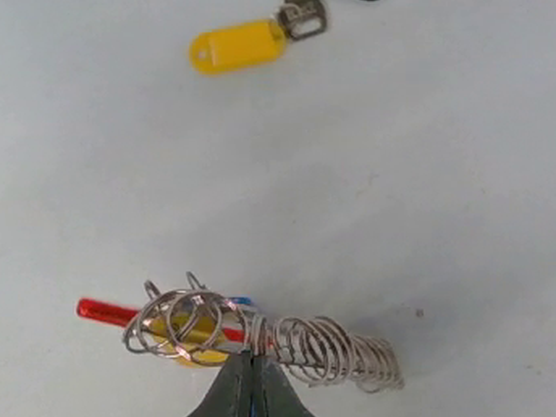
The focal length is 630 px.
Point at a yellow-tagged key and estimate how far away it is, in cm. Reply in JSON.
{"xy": [248, 44], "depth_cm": 31.3}
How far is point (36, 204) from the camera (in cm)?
31.5
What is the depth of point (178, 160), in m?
0.314
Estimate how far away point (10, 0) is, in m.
0.324
